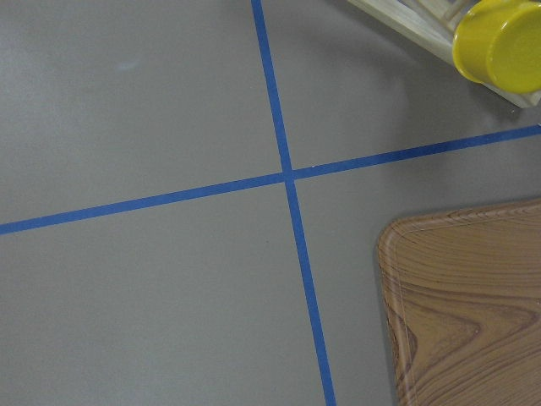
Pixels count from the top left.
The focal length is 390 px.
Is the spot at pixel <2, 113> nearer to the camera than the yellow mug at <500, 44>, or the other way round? The yellow mug at <500, 44>
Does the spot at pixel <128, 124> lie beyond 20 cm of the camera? Yep
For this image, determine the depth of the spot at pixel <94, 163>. Around 40.4 cm
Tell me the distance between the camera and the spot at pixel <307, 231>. Around 40.1 cm
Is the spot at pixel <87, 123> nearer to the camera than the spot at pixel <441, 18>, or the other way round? The spot at pixel <441, 18>
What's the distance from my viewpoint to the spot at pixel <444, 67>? Around 40.2 cm
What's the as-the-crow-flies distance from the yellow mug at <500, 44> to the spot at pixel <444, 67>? Around 10.0 cm
